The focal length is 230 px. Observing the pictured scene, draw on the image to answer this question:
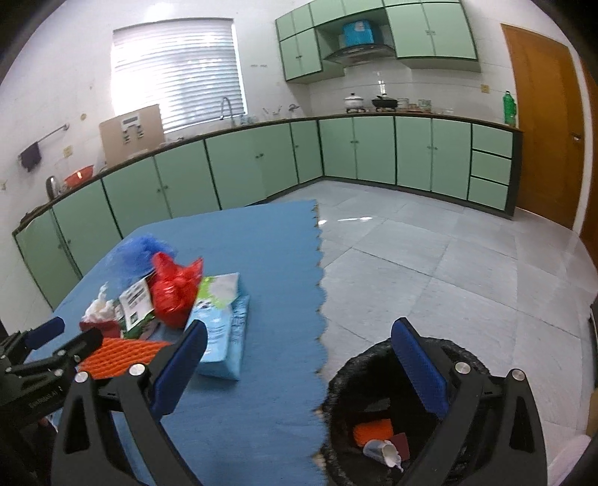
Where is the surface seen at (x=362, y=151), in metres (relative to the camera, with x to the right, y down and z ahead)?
(0.619, -1.014, 2.047)

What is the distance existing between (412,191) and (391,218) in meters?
0.644

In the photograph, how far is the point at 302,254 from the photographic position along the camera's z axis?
0.308 m

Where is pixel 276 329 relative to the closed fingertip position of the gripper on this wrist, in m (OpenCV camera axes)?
(-0.024, 0.034, 0.079)

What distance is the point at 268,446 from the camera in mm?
113

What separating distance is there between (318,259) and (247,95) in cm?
258.6

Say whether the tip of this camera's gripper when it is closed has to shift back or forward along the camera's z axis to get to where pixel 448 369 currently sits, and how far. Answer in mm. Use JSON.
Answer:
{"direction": "back", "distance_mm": 67}

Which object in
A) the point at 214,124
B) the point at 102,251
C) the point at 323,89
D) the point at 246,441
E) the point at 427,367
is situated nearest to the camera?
the point at 427,367

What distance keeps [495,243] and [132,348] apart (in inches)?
65.11

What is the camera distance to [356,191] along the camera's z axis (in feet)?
6.870

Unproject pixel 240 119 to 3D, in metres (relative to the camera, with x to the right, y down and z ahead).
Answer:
(-0.640, -1.474, 2.125)

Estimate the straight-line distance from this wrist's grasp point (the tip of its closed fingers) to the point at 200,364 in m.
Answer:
0.093

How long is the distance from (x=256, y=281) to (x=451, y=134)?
6.293ft

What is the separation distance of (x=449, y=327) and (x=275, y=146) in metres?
1.974

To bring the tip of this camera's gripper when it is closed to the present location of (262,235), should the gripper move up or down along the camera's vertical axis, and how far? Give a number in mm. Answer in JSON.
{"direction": "up", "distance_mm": 69}

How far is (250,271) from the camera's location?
299mm

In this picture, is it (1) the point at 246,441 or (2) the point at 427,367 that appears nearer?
(2) the point at 427,367

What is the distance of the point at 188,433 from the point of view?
0.394ft

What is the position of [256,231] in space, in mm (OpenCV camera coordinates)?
(-77, -42, 406)

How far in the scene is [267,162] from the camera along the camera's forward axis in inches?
77.75

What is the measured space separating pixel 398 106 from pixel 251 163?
147.4 centimetres

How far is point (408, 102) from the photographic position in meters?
1.555

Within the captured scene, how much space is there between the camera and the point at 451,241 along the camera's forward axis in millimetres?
1149

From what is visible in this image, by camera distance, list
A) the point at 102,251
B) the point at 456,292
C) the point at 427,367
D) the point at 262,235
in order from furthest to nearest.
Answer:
the point at 102,251, the point at 456,292, the point at 262,235, the point at 427,367

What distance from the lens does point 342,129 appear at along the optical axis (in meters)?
2.071

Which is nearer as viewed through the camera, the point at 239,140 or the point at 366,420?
the point at 366,420

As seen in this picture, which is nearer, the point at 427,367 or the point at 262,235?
the point at 427,367
